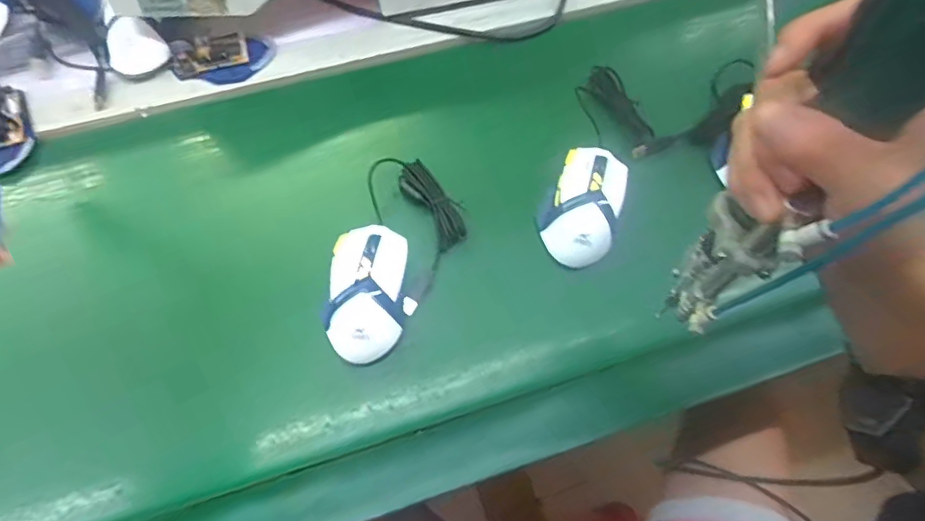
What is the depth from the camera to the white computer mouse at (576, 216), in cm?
50.4
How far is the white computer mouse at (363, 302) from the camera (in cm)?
46.4
